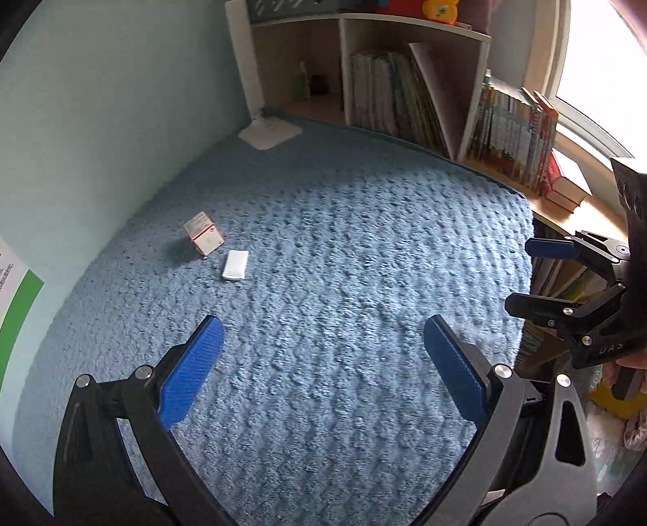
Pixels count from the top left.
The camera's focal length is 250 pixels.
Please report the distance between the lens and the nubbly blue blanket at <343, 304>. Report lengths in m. 0.288 m.
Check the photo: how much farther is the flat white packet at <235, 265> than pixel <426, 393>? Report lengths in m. 0.099 m.
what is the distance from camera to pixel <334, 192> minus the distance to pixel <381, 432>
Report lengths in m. 0.185 m.
